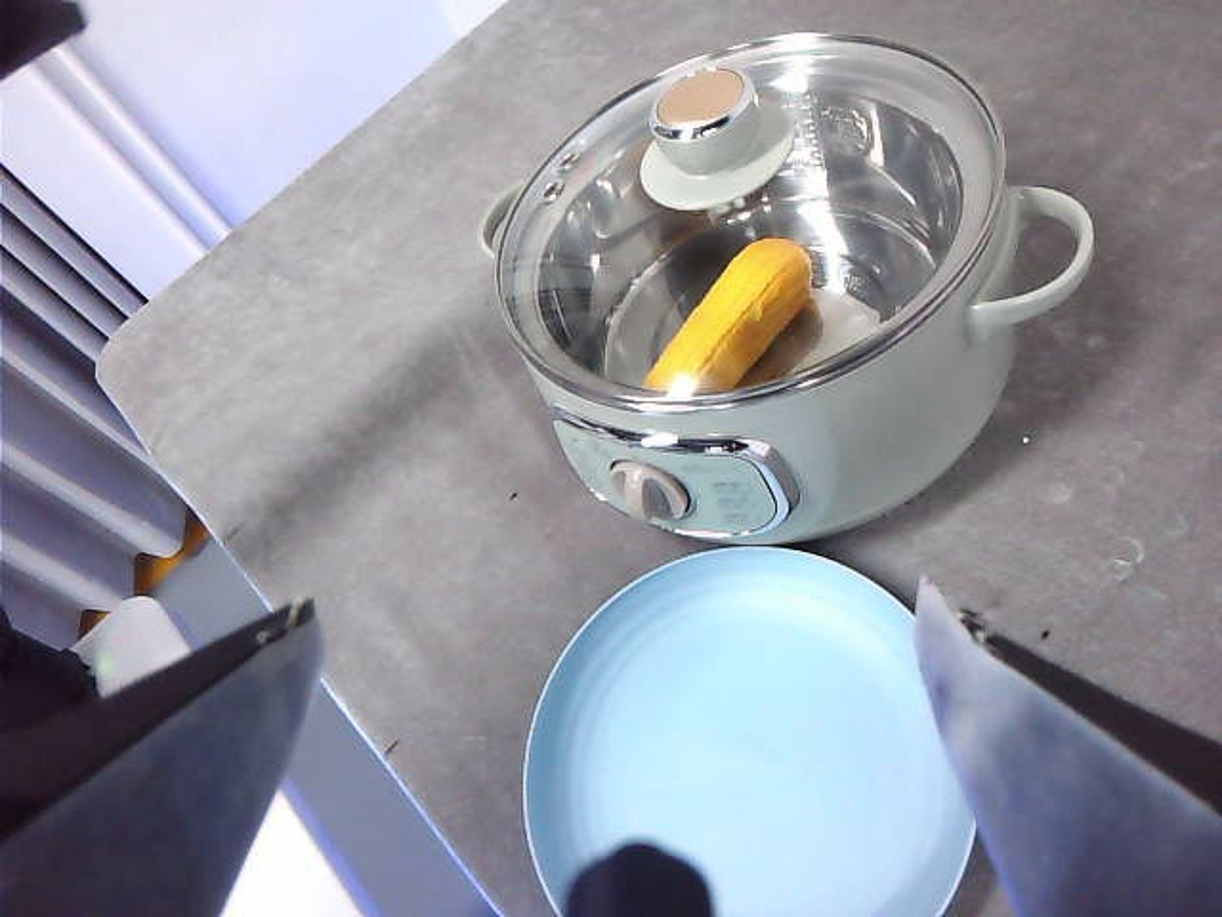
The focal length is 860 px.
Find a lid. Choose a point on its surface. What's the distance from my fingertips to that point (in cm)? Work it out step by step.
Where the fingertips would meet: at (625, 622), depth ~ 13.4 cm
Lid: at (850, 148), depth ~ 45.6 cm
Forward = object depth - fingertip depth = 45.6 - 13.4 = 32.2 cm
Right of the fingertips ~ 11.8 cm
Down from the fingertips ~ -18.8 cm
Total distance = sqrt(forward**2 + right**2 + down**2) = sqrt(32.2**2 + 11.8**2 + (-18.8)**2) = 39.1 cm
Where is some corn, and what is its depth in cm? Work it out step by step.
Position in the image: (760, 291)
Edges: (703, 299), (763, 352)
Size in the image = sqrt((763 - 703)**2 + (352 - 299)**2) = 80 px
True size ~ 4.2 cm
Distance from the camera = focal length * true size / size in the image = 860 * 4.2 / 80 = 45.1 cm
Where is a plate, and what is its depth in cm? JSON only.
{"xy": [736, 721], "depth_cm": 9.2}
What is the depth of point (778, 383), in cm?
34.3
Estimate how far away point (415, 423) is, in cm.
59.6
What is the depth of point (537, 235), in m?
0.459
